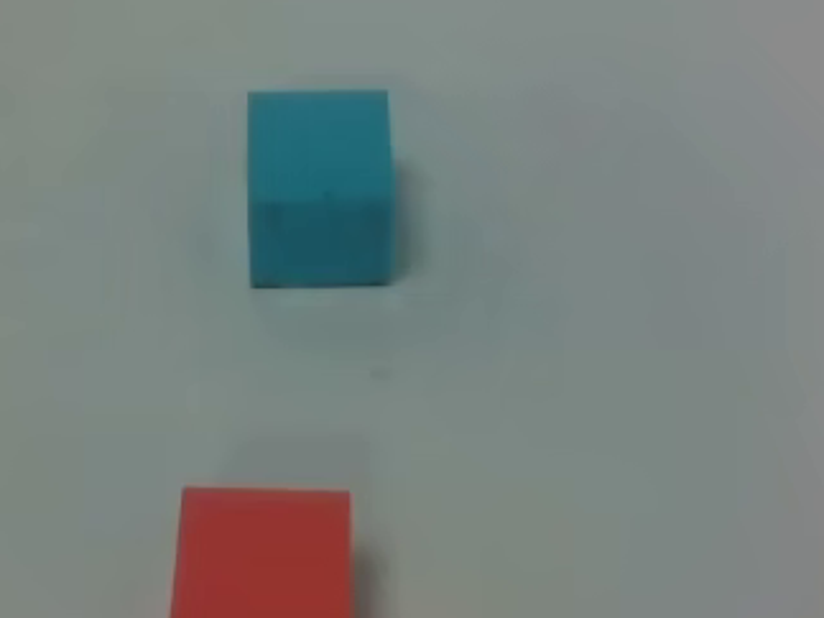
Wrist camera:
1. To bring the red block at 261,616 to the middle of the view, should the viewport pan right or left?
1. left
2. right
1.
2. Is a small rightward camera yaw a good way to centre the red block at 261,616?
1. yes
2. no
2.
